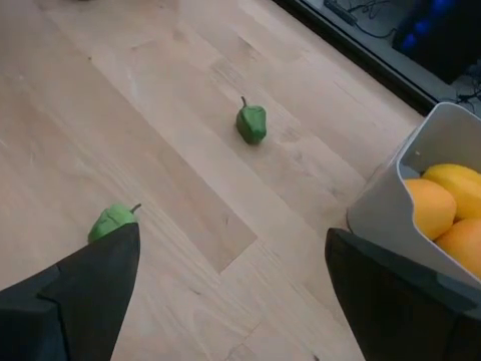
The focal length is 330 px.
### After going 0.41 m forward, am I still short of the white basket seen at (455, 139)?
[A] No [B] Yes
A

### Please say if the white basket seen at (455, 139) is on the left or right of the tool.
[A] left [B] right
B

